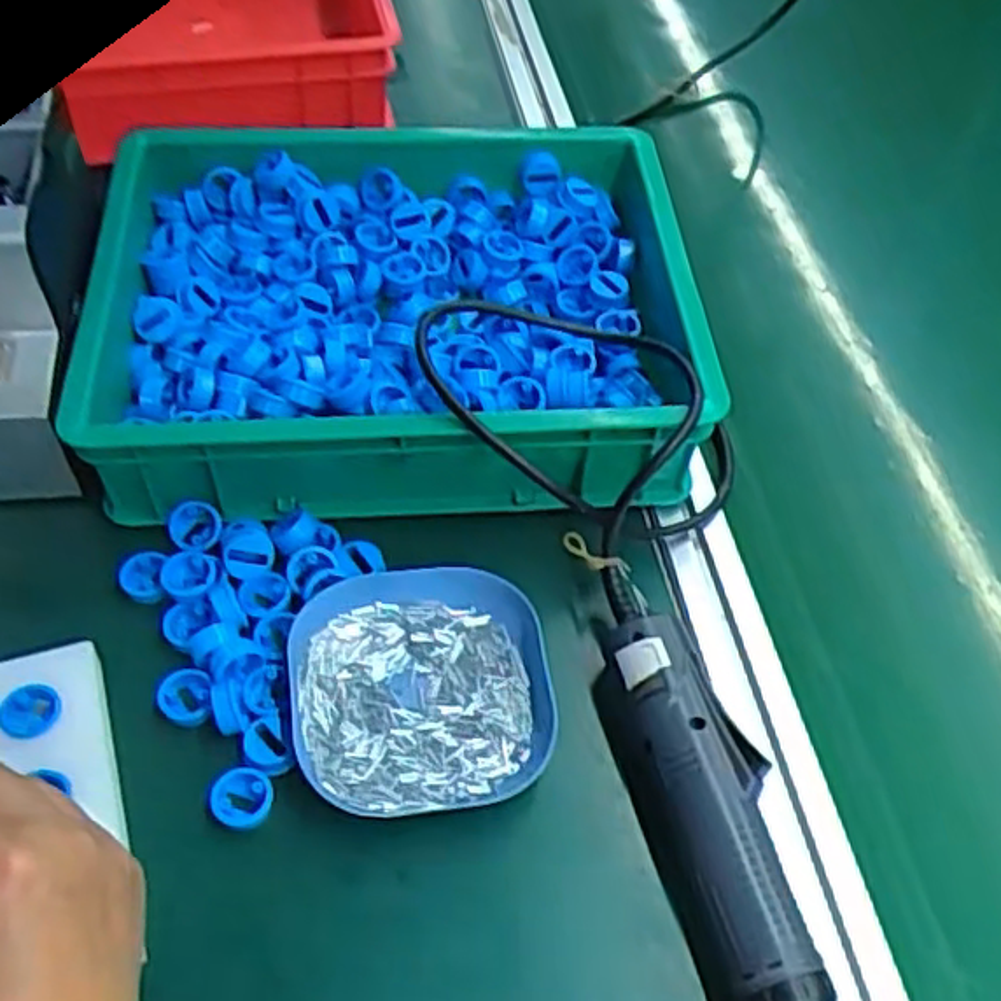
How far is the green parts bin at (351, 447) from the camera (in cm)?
63.9
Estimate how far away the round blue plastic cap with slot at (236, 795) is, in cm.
48.2
